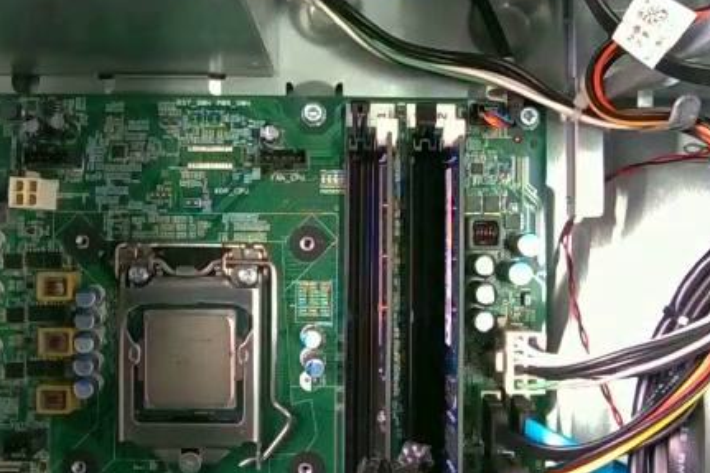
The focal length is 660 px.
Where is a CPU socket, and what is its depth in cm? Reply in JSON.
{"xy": [196, 330], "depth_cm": 21.2}
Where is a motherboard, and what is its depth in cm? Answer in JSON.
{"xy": [134, 320], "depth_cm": 21.2}
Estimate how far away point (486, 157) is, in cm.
22.1
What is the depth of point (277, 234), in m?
0.219
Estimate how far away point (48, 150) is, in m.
0.216
